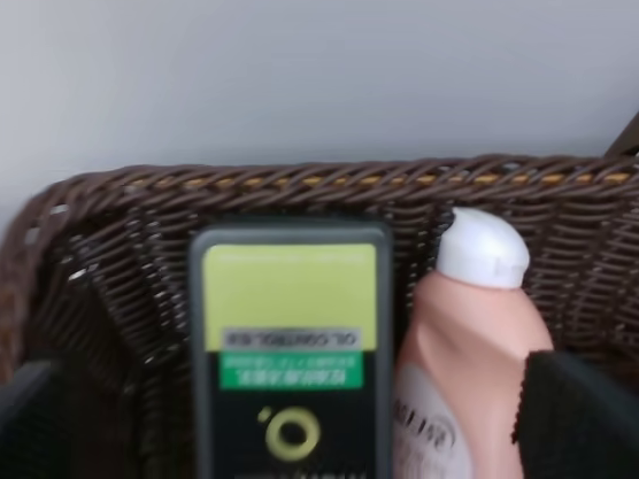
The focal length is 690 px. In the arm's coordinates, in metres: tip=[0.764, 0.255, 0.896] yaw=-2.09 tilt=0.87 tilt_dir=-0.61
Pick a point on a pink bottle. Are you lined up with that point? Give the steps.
Pink bottle: pixel (476, 326)
Spot straight below the gripper: (247, 461)
Error right in the picture ≈ 0.072 m
Error up in the picture ≈ 0.038 m
Picture right, in the arm's axes = (cos(yaw), sin(yaw)) = (cos(-2.09), sin(-2.09)) = (-0.496, -0.868)
Picture up, in the arm's axes = (-sin(yaw), cos(yaw)) = (0.868, -0.496)
Move = error right * picture right + error up * picture up = 0.072 * (-0.496, -0.868) + 0.038 * (0.868, -0.496) = (-0.003, -0.081) m
New position = tip + move = (0.764, 0.255) + (-0.003, -0.081) = (0.761, 0.174) m
Distance to move = sqrt((-0.003)^2 + (-0.081)^2) = 0.081 m
Lined up (within 0.02 m)? 0.081 >= 0.02, so no
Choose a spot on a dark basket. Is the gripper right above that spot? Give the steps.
Dark basket: pixel (89, 292)
Spot straight below the gripper: (247, 461)
Error right in the picture ≈ -0.057 m
Error up in the picture ≈ 0.058 m
Picture right, in the arm's axes = (cos(yaw), sin(yaw)) = (cos(-2.09), sin(-2.09)) = (-0.496, -0.868)
Picture up, in the arm's axes = (-sin(yaw), cos(yaw)) = (0.868, -0.496)
Move = error right * picture right + error up * picture up = -0.057 * (-0.496, -0.868) + 0.058 * (0.868, -0.496) = (0.079, 0.021) m
New position = tip + move = (0.764, 0.255) + (0.079, 0.021) = (0.843, 0.276) m
Distance to move = sqrt(0.079^2 + 0.021^2) = 0.082 m
Lined up (within 0.02 m)? 0.082 >= 0.02, so no
